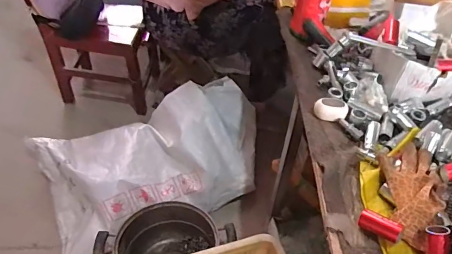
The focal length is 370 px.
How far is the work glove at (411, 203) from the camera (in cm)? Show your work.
Endpoints: (400, 152), (422, 250)
Actual size ≈ 16.0 cm
Size in the image = √((422 - 400)² + (250 - 152)²) = 100 px
Depth = focal length × actual size / size in the image = 370 × 16.0 / 100 = 59.2 cm
